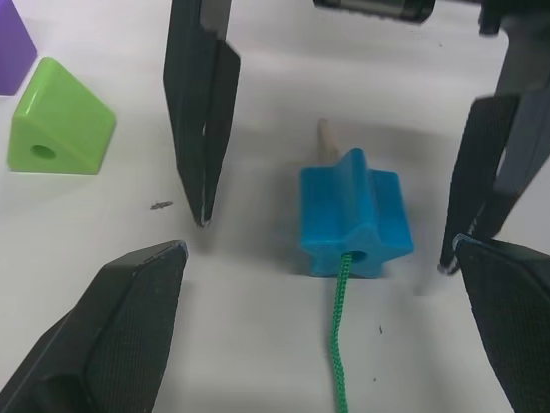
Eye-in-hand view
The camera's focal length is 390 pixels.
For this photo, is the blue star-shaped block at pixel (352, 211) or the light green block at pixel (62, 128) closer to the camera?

blue star-shaped block

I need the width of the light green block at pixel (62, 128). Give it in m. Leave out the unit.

0.031

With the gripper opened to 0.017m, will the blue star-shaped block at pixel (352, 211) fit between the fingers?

No

